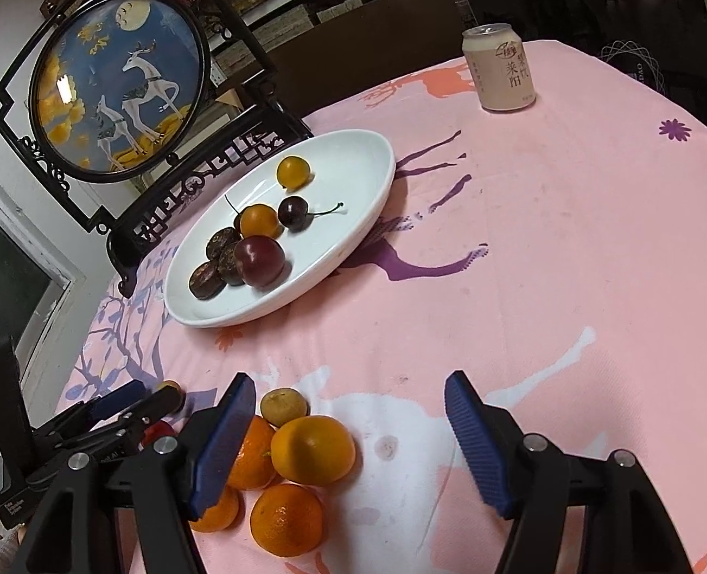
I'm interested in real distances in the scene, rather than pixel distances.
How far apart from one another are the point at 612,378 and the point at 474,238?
4.84 inches

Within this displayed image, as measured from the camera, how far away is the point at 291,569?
123mm

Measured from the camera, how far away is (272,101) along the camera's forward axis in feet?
1.356

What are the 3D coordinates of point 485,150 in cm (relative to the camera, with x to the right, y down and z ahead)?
(11.5, -11.9, 25.8)

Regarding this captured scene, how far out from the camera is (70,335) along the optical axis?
0.973 metres

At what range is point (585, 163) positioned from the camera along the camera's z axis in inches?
7.64

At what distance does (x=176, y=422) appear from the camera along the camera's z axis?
0.225m

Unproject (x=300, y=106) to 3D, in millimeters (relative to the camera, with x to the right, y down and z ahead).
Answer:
(-188, -647, 1063)

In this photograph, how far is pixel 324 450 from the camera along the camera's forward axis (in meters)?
0.138

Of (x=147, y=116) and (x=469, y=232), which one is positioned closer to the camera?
(x=469, y=232)

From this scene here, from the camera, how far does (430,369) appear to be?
0.545ft

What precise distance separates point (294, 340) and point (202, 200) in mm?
411

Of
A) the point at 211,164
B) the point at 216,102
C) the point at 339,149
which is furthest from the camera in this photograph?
the point at 216,102

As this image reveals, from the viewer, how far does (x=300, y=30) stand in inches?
34.77

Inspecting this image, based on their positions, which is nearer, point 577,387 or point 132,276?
point 577,387

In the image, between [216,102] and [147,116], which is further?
[216,102]

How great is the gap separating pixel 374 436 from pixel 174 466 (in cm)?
11.0

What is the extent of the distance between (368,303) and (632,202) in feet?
0.636

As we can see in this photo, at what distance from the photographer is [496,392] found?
0.464 feet

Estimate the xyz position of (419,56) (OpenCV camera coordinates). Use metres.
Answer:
(0.209, -0.736, 0.867)

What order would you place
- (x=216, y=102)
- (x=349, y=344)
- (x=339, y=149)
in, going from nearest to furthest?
1. (x=349, y=344)
2. (x=339, y=149)
3. (x=216, y=102)

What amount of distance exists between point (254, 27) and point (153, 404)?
122.6 centimetres

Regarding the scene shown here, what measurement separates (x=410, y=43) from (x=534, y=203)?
0.962 meters
